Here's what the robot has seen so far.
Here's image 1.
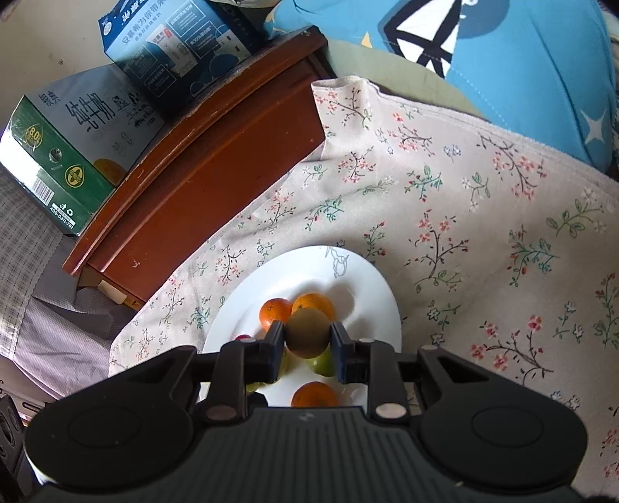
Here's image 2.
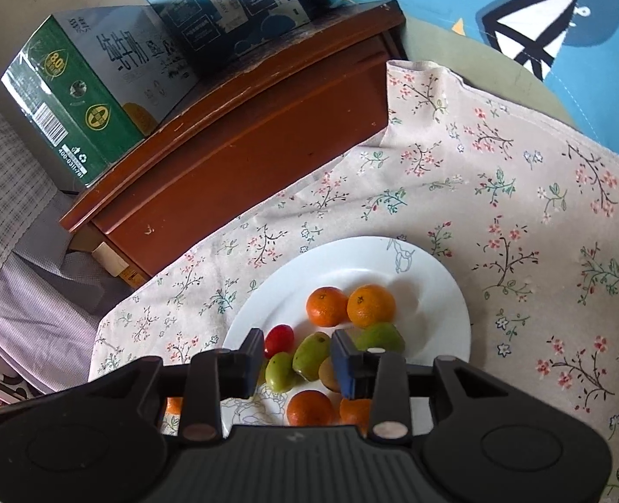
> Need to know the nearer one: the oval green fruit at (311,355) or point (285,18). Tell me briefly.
The oval green fruit at (311,355) is in front.
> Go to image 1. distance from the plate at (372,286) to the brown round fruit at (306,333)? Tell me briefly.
~3.9 inches
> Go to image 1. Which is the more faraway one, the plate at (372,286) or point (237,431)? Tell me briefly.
It would be the plate at (372,286).
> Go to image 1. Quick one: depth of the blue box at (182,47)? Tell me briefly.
About 15.0 inches.
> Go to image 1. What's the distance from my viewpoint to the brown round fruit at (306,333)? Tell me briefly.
5.4 inches, roughly.
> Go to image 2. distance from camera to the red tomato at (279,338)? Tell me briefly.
Its depth is about 9.8 inches.
